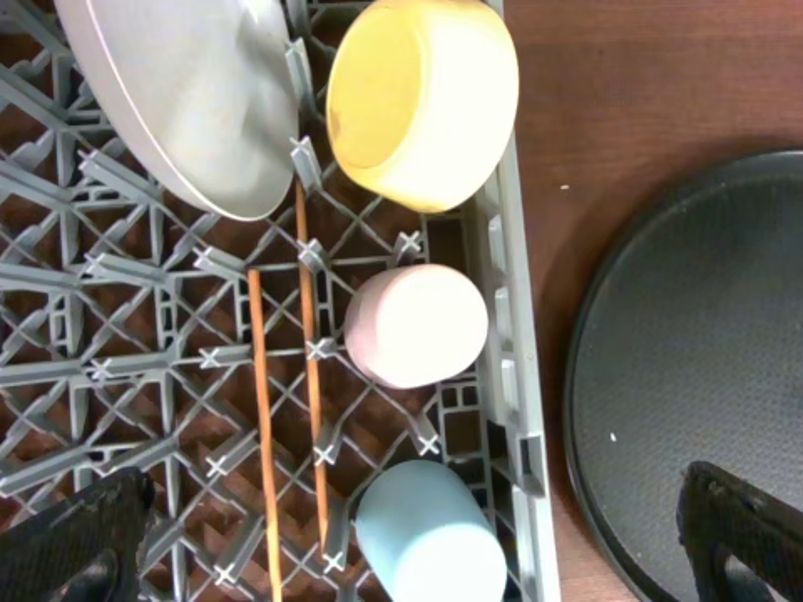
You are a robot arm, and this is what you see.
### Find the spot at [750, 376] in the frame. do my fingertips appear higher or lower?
lower

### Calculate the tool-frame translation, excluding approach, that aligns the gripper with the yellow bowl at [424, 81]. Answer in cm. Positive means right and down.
[0.3, -5.4]

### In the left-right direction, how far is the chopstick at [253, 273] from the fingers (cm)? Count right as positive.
-10.5

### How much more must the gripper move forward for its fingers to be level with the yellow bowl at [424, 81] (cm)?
19.9

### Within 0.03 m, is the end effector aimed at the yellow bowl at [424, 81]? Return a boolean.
false

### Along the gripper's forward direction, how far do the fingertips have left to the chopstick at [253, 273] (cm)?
24.6

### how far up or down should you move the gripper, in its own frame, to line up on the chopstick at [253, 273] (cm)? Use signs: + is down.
6.3

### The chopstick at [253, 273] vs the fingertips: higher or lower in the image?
higher

